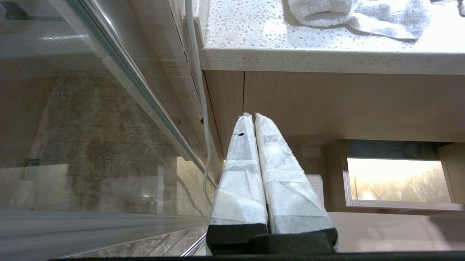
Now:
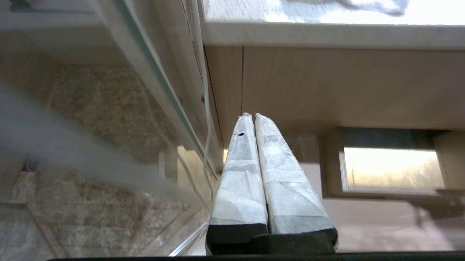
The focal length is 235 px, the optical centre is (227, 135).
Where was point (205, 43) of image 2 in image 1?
[203, 69]
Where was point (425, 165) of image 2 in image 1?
[429, 174]
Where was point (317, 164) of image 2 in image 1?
[319, 176]
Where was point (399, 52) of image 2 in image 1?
[409, 76]
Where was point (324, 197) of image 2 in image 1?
[326, 207]
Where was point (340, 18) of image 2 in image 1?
[347, 44]
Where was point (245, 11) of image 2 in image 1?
[246, 36]
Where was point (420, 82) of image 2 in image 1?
[429, 102]
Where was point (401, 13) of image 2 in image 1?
[415, 40]
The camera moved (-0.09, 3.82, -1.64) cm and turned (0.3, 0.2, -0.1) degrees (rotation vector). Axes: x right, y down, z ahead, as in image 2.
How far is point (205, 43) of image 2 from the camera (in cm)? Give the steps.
In image 1: (203, 69)
Lens distortion: small
With the camera's turn undone = (203, 69) rotated by (-0.3, -0.2, 0.1) degrees = (202, 70)
Parallax in y = 70 - 43 = 27 px
Pixels from centre = 70 - 135 = -65 px
Depth = (focal length × move down - pixels from centre × move ahead) / parallax = (235 × 3.82 - (-65) × (-1.64)) / 27 = (897.7 - 106.6) / 27 = 791.1 / 27 = 29.3 cm
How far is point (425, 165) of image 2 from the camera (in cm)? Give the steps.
In image 1: (429, 174)
Lens distortion: too large to triangulate
Estimated depth ≈ 80.4 cm
